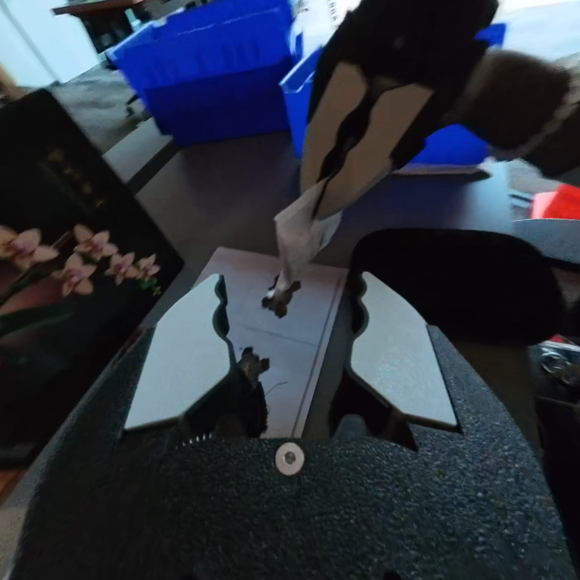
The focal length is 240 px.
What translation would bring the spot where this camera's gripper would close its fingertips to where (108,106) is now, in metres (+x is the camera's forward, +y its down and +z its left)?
(2.629, -2.086, 2.064)

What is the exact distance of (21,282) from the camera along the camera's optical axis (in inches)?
6.88

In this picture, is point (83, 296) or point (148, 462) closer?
point (148, 462)

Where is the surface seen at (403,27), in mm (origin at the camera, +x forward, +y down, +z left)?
(138, -149, -64)

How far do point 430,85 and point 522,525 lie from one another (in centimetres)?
18.7

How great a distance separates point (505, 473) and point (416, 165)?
394mm

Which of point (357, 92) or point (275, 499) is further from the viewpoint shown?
point (357, 92)

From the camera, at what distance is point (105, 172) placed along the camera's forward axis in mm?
205

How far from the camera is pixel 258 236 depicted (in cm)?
32.7

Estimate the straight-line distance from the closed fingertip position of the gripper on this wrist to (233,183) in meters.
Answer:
0.323

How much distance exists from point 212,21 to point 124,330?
0.622 meters

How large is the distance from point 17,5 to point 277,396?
558.5 centimetres

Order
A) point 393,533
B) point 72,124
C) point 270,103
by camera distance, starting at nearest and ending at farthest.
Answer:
point 393,533 < point 72,124 < point 270,103

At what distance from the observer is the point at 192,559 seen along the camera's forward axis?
0.038 meters

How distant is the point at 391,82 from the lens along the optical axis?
15.4 cm

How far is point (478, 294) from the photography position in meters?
0.220

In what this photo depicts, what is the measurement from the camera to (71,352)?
0.217 meters

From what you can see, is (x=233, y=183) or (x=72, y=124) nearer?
(x=72, y=124)

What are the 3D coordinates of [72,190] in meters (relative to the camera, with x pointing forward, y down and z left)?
(0.188, -0.077, 0.167)

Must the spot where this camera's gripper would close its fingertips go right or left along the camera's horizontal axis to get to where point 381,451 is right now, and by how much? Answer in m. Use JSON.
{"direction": "right", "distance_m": 0.019}

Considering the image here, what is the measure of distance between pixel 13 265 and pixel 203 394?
0.662ft

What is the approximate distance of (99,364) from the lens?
0.245m

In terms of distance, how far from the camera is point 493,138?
202mm

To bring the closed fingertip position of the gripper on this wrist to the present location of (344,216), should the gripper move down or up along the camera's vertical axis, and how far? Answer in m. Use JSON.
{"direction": "up", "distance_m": 0.090}

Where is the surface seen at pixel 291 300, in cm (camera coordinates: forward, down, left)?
(26.5, 1.1, -0.2)

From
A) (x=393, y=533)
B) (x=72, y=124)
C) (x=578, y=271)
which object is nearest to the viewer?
(x=393, y=533)

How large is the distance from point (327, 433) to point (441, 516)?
169mm
